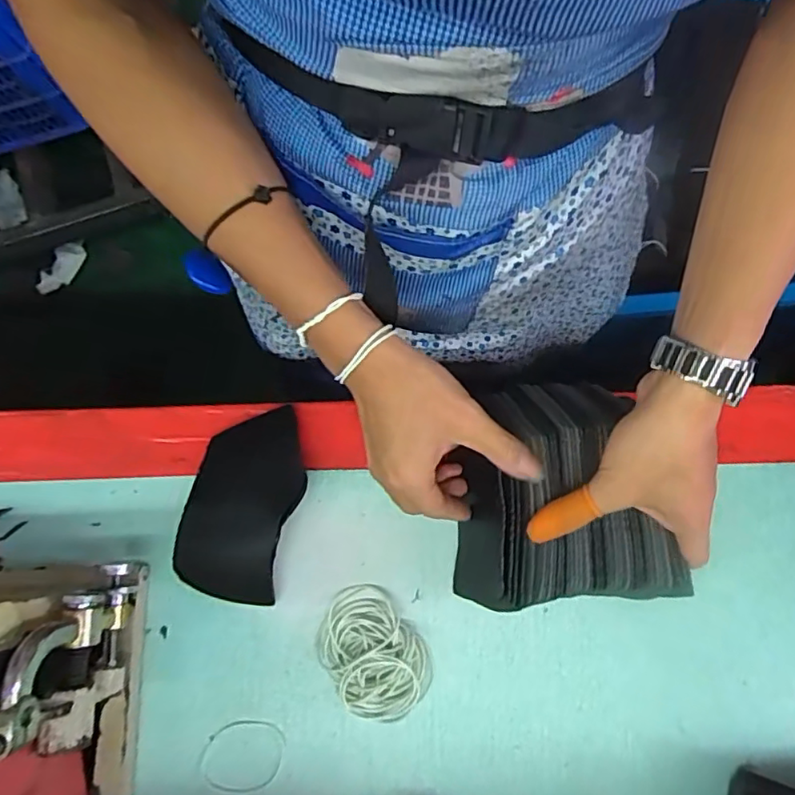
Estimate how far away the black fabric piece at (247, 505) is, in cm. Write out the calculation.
Edge pixels: (285, 404), (228, 601)
Physical size ≈ 15.4 cm
Size in pixels = √((285 - 228)² + (601 - 404)²) = 205 px
Focal length ≈ 560 px
Distance = focal length × physical size / size in pixels = 560 × 15.4 / 205 = 42.1 cm
